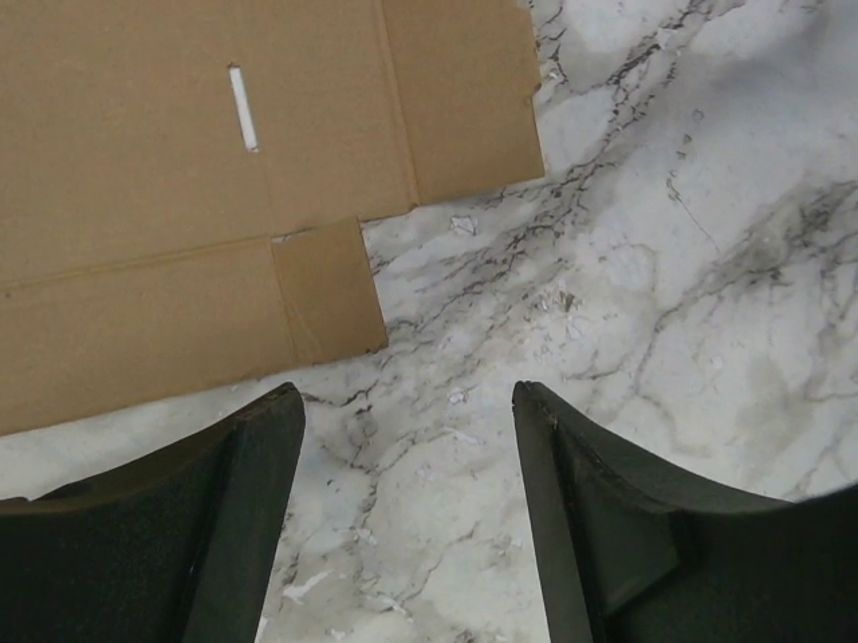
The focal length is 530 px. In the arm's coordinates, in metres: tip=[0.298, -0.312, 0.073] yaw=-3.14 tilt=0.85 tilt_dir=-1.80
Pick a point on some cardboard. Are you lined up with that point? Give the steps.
Cardboard: at (153, 280)
Where the gripper would land if lowered vertically: (376, 367)
Offset right in the image ≈ -0.078 m
Offset up in the image ≈ 0.034 m
Image right, in the arm's axes = (cos(yaw), sin(yaw)) = (cos(-3.14), sin(-3.14)) = (-1.000, -0.002)
Image up, in the arm's axes = (-sin(yaw), cos(yaw)) = (0.002, -1.000)
Move = offset right * image right + offset up * image up = -0.078 * (-1.000, -0.002) + 0.034 * (0.002, -1.000) = (0.078, -0.034) m
Target = tip + move = (0.298, -0.312) + (0.078, -0.034) = (0.376, -0.346) m
Distance to move = sqrt(0.078^2 + (-0.034)^2) = 0.085 m
Lined up (within 0.02 m)? 0.085 >= 0.02, so no
